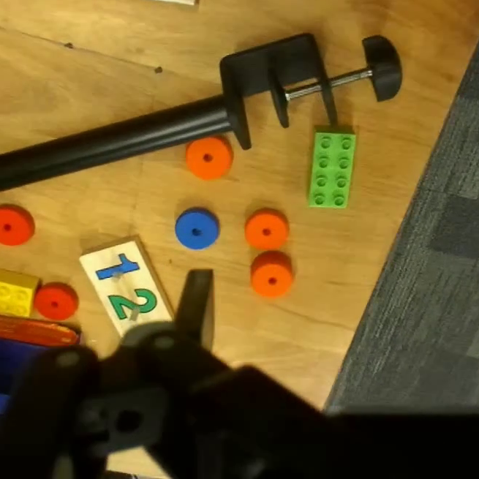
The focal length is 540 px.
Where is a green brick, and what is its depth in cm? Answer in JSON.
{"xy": [332, 167], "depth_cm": 42.1}
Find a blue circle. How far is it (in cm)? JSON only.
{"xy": [197, 224], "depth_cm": 45.5}
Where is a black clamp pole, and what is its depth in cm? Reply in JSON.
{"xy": [44, 161], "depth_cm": 39.7}
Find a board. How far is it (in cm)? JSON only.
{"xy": [126, 284], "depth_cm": 48.6}
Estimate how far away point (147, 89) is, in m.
0.413
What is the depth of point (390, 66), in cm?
35.4
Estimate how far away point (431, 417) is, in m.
0.095
